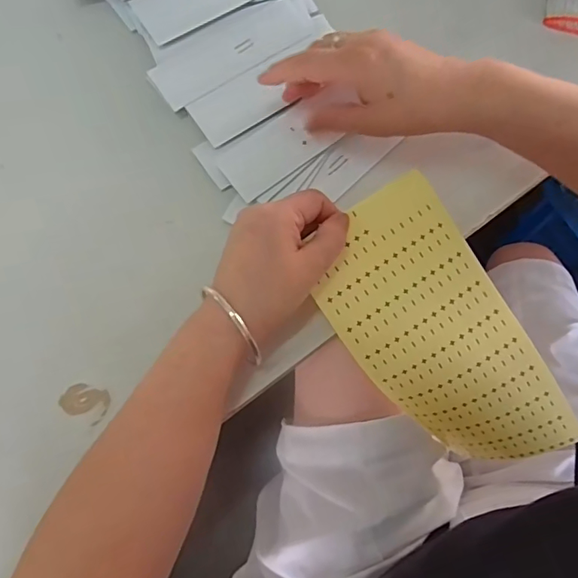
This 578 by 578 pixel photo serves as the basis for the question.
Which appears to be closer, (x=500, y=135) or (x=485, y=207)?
(x=500, y=135)

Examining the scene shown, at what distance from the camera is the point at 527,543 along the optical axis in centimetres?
29.5

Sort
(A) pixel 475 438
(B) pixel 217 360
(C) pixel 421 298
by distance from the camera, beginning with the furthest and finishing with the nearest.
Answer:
(A) pixel 475 438 → (C) pixel 421 298 → (B) pixel 217 360

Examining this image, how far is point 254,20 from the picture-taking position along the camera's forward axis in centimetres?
42.1

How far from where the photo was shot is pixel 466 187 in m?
0.399

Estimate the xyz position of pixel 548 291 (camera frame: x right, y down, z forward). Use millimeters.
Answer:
(301, 3, 554)

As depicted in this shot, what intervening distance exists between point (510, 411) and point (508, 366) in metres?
0.038

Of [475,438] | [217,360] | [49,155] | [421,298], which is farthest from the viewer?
[49,155]

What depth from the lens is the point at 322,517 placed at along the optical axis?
397 millimetres

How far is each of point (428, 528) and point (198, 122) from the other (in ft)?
1.239

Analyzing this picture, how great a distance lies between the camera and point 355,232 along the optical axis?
34.7 centimetres

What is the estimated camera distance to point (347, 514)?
38.6 cm

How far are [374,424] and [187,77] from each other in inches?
12.44

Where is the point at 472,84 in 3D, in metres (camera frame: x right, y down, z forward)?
(0.119, -0.132, 0.310)

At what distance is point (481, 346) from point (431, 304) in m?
0.049

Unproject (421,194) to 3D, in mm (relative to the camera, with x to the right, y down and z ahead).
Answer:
(96, -68, 350)

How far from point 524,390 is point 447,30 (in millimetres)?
324

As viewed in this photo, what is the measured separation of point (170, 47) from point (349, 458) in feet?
1.184

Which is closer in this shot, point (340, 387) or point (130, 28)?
point (340, 387)

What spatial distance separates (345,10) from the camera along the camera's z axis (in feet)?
1.490

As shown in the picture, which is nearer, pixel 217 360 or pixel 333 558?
pixel 217 360

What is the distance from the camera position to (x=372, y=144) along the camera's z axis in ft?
1.310

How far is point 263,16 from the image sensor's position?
42.2 centimetres
